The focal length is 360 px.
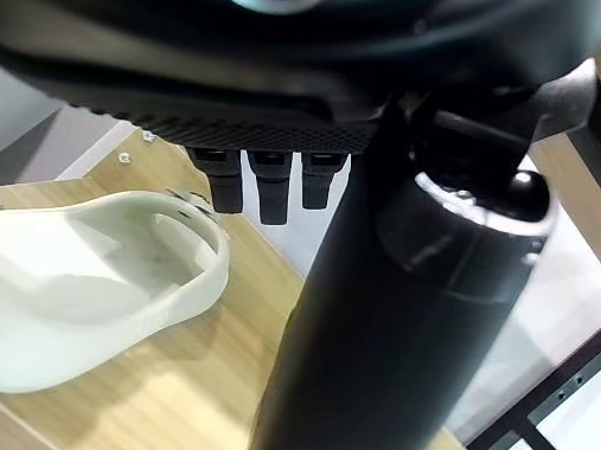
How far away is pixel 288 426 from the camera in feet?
0.265

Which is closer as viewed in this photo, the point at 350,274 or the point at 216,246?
the point at 350,274

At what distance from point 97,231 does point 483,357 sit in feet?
0.740

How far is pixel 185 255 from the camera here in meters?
0.260

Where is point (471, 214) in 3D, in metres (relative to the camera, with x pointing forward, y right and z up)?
(0.051, 0.025, 0.001)

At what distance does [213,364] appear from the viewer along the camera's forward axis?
25.6 centimetres

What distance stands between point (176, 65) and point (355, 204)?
0.035 m

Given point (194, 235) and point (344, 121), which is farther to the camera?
point (194, 235)

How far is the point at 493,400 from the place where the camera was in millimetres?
587

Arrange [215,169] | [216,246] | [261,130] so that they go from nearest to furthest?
[261,130]
[215,169]
[216,246]

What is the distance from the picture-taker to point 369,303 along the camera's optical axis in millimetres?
61

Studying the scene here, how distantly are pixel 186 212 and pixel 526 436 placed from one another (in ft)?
2.078

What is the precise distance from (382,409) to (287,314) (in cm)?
31.2

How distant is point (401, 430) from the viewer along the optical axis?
70mm

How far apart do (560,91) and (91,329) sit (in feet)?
0.655

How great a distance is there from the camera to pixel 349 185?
65 millimetres

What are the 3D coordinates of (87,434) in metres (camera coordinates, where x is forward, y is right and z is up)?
(0.169, -0.096, -0.094)

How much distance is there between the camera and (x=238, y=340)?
0.967 feet

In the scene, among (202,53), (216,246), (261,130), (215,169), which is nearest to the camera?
(202,53)

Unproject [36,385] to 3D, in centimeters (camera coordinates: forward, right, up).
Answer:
(16.0, -11.3, -6.8)

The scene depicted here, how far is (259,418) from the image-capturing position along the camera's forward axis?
95 mm

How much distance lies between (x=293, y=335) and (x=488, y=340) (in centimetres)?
3.9
